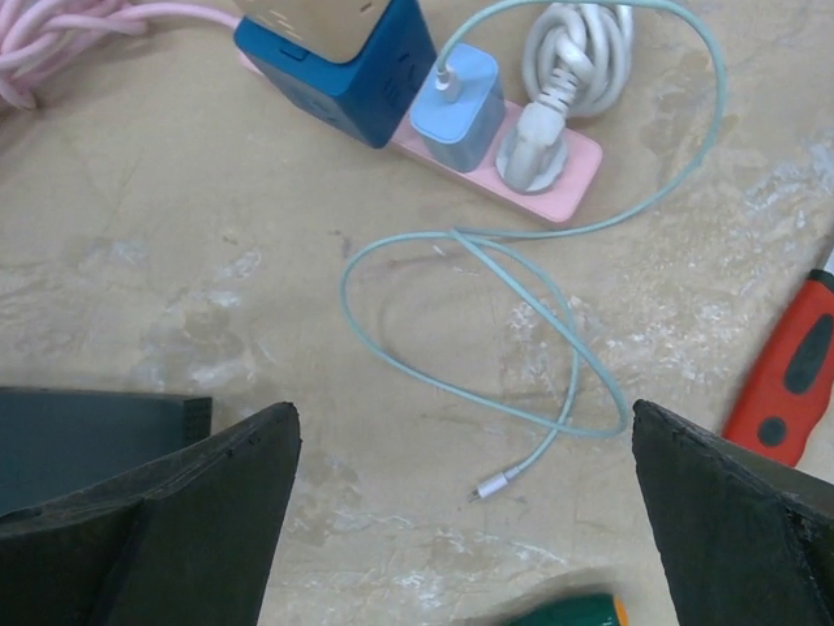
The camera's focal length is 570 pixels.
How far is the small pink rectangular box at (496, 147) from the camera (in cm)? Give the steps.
Physical size ≈ 4.5 cm
Edge pixels: (477, 189), (517, 106)
Apparent size = √((517 − 477)² + (189 − 106)²) = 92 px
Distance = focal length × physical size / apparent size = 570 × 4.5 / 92 = 27.9 cm
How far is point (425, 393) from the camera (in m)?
0.304
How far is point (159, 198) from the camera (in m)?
0.336
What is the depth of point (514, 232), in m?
0.299
